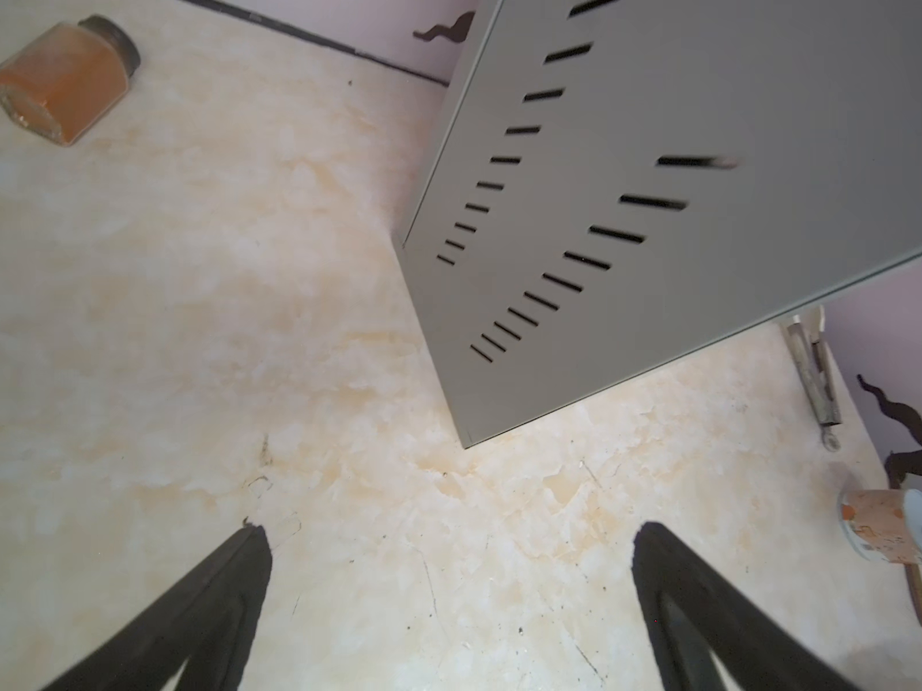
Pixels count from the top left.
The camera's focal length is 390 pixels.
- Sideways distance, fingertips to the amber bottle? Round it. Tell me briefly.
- 30 cm left to line up with the amber bottle.
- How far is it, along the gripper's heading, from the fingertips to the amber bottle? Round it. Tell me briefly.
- It's 29 cm.
